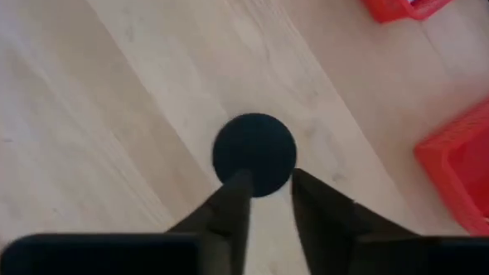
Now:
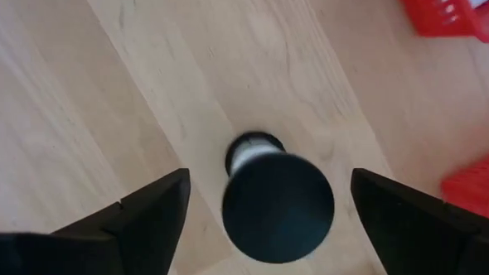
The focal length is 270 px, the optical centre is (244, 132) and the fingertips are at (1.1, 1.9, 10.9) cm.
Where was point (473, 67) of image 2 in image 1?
[431, 45]
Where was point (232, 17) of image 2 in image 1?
[219, 24]
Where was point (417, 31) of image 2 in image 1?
[375, 19]
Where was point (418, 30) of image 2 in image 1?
[375, 18]
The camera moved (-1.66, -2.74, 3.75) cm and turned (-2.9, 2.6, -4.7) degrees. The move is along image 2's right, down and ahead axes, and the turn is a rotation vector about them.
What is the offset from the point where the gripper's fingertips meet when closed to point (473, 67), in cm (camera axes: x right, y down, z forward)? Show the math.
In image 1: (431, 45)
Lens distortion: small
Corrected for the turn = (431, 45) rotated by (2.9, -2.6, 4.7) degrees = (423, 48)
Disparity in x = 423 - 473 = -50 px
Pixels from centre = 423 - 244 = 179 px
Depth = (focal length * move right - pixels from centre * move ahead) / disparity = (270 * (-1.66) - 179 * 3.75) / (-50) = (-448.2 - 671.25) / (-50) = -1119.45 / (-50) = 22.4 cm
Right of the camera ~ 19.2 cm
Down from the camera ~ -5.5 cm
From the fingertips = (right, down, depth) - fingertips = (19.2, -5.5, 22.4) - (1.1, 1.9, 10.9) = (18.1, -7.4, 11.5) cm
If I closed now, would that point be between the fingertips? no
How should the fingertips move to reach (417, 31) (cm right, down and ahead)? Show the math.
In image 1: (375, 19)
Lens distortion: small
Corrected for the turn = (375, 19) rotated by (2.9, -2.6, 4.7) degrees = (372, 16)
Disparity in x = 372 - 417 = -45 px
Pixels from centre = 372 - 244 = 128 px
Depth = (focal length * move right - pixels from centre * move ahead) / disparity = (270 * (-1.66) - 128 * 3.75) / (-45) = (-448.2 - 480) / (-45) = -928.2 / (-45) = 20.6 cm
Right of the camera ~ 13.3 cm
Down from the camera ~ -7.9 cm
From the fingertips = (right, down, depth) - fingertips = (13.3, -7.9, 20.6) - (1.1, 1.9, 10.9) = (12.2, -9.8, 9.7) cm
If I closed now, would that point be between the fingertips? no
